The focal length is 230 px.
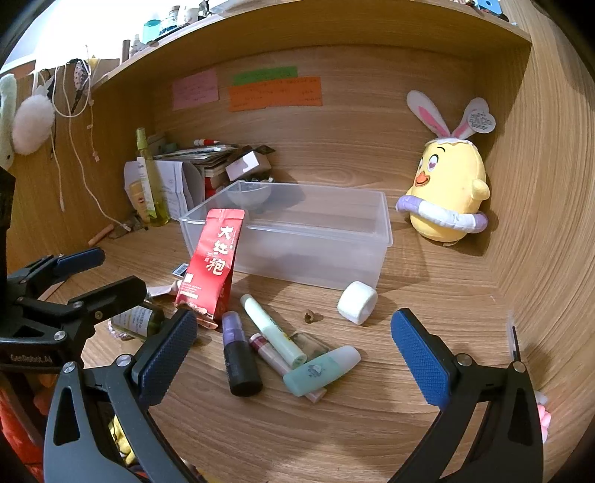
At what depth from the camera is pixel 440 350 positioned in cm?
6.7

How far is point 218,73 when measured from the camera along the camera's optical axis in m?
0.400

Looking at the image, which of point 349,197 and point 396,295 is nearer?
point 396,295

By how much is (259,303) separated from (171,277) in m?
0.144

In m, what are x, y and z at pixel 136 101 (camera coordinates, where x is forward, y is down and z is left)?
(0.413, -0.390, 0.419)

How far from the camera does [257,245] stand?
26.4 cm

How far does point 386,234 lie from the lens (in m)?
0.227

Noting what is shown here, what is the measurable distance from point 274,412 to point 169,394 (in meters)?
0.097

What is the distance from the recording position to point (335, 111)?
395mm

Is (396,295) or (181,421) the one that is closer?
(181,421)

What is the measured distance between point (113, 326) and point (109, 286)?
119 millimetres

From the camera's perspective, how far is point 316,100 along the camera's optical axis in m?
0.392

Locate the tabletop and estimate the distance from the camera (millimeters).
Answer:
[428, 297], 241 millimeters

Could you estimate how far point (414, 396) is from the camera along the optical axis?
144 mm

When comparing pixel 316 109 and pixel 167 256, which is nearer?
pixel 167 256

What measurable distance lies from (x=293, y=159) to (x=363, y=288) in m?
0.352

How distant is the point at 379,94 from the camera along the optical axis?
1.145 feet

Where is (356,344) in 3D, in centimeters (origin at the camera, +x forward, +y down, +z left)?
(20.2, 9.4, -6.1)
